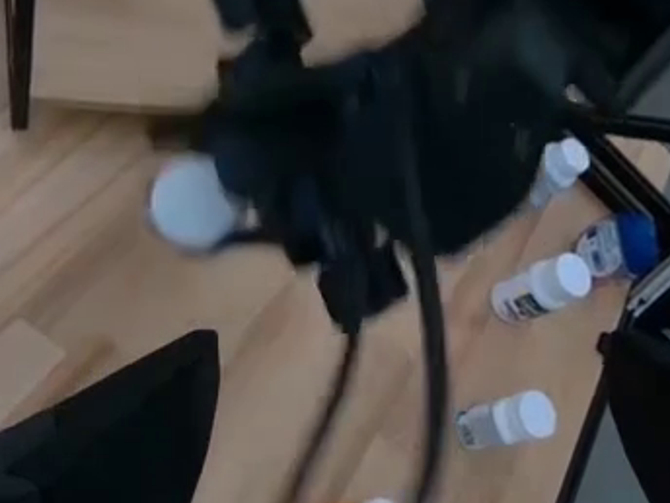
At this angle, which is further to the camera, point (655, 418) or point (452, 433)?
point (452, 433)

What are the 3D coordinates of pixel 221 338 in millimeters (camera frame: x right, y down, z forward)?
(-90, 69, 507)

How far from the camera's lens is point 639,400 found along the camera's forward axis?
9.3 cm

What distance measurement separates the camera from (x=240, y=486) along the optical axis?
0.475 meters

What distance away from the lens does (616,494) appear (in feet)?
5.773

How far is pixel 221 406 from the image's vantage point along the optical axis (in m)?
0.489

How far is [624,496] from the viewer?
1772 millimetres

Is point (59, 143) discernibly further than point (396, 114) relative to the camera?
Yes

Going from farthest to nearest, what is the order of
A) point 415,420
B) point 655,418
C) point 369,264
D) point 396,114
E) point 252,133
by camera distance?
1. point 415,420
2. point 369,264
3. point 252,133
4. point 396,114
5. point 655,418

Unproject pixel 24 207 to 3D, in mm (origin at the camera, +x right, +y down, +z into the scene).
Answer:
(-228, -32, 473)

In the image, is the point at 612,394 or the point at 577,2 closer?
the point at 612,394

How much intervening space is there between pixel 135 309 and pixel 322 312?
15.8cm

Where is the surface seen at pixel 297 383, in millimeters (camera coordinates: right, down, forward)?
(-31, 109, 525)

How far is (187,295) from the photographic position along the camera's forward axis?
1.661 ft

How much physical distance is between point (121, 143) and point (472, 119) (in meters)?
0.397

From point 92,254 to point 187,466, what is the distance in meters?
0.424

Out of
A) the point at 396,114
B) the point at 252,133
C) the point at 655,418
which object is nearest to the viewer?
the point at 655,418

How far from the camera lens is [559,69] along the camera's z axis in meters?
0.203

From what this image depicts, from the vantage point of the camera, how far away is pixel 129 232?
50.2cm

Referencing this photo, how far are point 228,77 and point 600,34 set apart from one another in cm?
16.9

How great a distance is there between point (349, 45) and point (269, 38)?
1.085 ft

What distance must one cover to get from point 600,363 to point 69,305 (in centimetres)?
54.9

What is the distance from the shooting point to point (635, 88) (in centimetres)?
22.5
